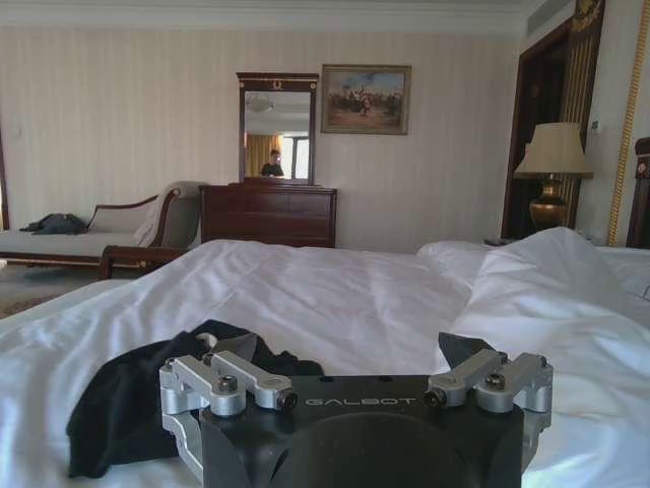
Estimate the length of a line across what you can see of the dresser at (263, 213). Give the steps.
Actual size ≈ 114.5 cm
Endpoints: (201, 210), (335, 217)
Size in pixels = √((335 − 201)² + (217 − 210)²) = 134 px
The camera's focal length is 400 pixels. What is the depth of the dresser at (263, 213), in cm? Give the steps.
Distance = focal length × actual size / size in pixels = 400 × 114.5 / 134 = 341.8 cm
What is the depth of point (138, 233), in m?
3.399
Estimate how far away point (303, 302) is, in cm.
100.6
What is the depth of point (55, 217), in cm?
367.8
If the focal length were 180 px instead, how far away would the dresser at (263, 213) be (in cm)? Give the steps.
Distance = focal length × actual size / size in pixels = 180 × 114.5 / 134 = 153.8 cm
